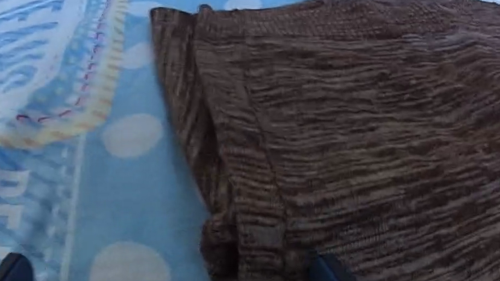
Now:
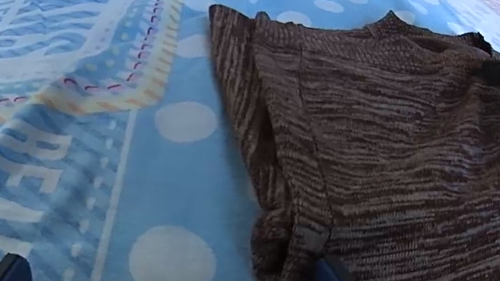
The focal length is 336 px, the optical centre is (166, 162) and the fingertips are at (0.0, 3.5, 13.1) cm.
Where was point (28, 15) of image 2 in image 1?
out of view
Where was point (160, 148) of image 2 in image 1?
[109, 166]
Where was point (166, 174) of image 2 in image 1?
[116, 192]
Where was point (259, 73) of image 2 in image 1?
[200, 71]
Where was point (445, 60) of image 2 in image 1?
[406, 13]
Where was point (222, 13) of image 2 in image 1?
[162, 16]
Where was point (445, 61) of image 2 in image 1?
[406, 14]
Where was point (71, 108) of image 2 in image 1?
[27, 143]
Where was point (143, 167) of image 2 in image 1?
[95, 189]
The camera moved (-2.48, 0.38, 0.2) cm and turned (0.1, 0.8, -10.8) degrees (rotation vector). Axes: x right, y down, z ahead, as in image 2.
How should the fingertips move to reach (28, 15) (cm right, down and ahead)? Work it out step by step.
Match in image 1: out of view, so can't triangulate
Depth by eye ~ 26.1 cm
Right of the camera ~ -12.3 cm
Down from the camera ~ -13.2 cm
Offset = (right, down, depth) - fingertips = (-12.3, -13.2, 26.1) - (0.0, 3.5, 13.1) = (-12.3, -16.7, 13.0) cm
Between the fingers? no
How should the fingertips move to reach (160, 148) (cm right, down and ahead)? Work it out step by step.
Match in image 1: (109, 166)
Lens distortion: small
Without the rotation = (109, 166) rotated by (-0.1, -0.8, 10.8) degrees = (104, 155)
Shift in x = 104 - 160 = -56 px
Pixels from centre = 104 - 166 = -62 px
Depth = (focal length * move right - pixels from centre * move ahead) / shift = (336 * (-2.48) - (-62) * 0.2) / (-56) = (-833.28 - (-12.4)) / (-56) = -820.88 / (-56) = 14.7 cm
Right of the camera = (x - centre x) * depth / focal length = (160 - 166) * 14.7 / 336 = -0.3 cm
Down from the camera = (y - centre y) * depth / focal length = (148 - 162) * 14.7 / 336 = -0.6 cm
Offset = (right, down, depth) - fingertips = (-0.3, -0.6, 14.7) - (0.0, 3.5, 13.1) = (-0.3, -4.1, 1.6) cm
Between the fingers? no
